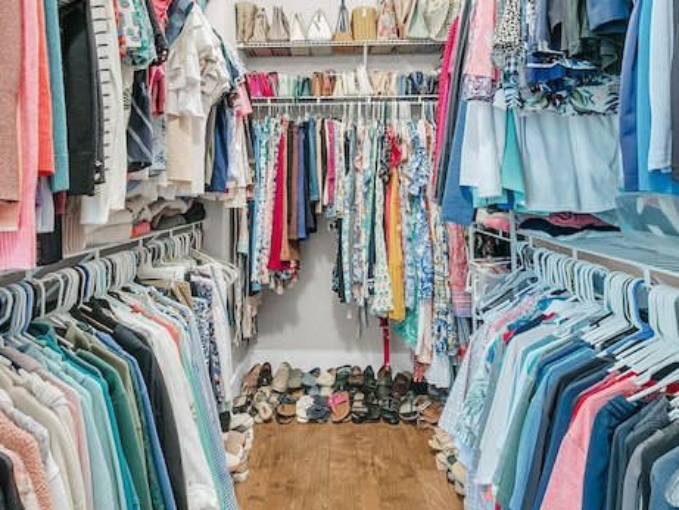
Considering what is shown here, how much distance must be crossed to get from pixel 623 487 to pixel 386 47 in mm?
2928

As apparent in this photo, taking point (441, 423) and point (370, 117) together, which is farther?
point (370, 117)

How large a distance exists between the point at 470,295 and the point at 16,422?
7.28ft

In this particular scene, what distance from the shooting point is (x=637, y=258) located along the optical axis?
1373mm

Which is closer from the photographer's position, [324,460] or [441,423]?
[441,423]

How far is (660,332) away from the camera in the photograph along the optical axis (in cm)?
117

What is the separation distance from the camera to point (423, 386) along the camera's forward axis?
336 centimetres

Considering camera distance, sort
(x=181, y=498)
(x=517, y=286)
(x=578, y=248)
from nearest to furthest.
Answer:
(x=181, y=498) < (x=578, y=248) < (x=517, y=286)

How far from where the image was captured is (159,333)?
1429 millimetres

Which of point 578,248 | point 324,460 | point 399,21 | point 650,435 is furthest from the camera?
point 399,21

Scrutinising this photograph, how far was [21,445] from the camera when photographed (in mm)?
839

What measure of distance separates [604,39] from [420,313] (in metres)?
2.05

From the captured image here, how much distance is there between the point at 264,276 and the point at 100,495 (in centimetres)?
205

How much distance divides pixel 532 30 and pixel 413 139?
70.4 inches

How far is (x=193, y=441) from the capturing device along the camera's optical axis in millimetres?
1373

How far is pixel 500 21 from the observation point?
1.30 meters

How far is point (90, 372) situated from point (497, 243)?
1.93m

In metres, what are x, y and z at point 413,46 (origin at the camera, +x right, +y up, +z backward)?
(0.43, 1.24, -3.27)

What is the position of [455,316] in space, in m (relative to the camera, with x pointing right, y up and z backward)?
(0.59, -0.31, -2.90)

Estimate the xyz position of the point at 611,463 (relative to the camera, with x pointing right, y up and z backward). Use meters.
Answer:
(0.43, -0.33, -0.91)

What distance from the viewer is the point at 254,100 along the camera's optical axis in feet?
10.6

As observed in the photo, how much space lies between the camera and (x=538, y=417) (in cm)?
115

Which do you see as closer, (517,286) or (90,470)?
(90,470)
